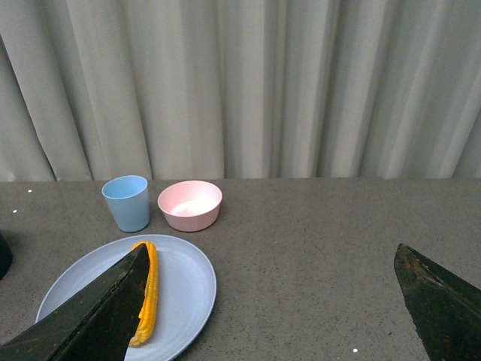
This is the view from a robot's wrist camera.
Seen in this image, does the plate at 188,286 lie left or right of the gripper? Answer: left
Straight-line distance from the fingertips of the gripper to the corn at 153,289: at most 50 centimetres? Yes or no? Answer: Yes
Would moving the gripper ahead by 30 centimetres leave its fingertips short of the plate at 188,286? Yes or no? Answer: No
